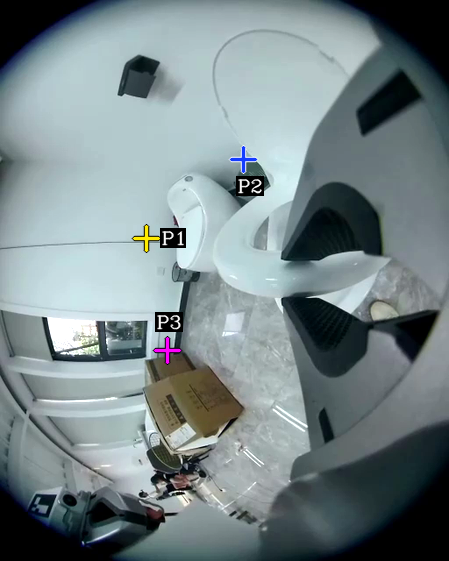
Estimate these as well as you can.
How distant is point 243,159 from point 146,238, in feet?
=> Best guess: 4 ft.
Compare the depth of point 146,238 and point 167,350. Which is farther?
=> Point 167,350, it's more distant.
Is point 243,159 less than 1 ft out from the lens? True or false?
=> false
